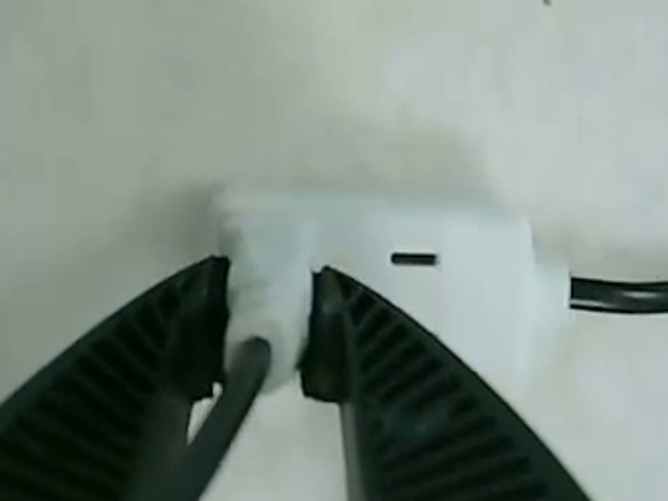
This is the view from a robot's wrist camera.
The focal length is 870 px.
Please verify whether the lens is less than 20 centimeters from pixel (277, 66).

yes

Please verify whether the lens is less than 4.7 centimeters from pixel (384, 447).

no

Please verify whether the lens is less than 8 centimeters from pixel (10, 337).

no

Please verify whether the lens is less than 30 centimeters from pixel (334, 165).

yes

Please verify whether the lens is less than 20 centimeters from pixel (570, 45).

yes

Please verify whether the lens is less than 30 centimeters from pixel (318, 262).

yes

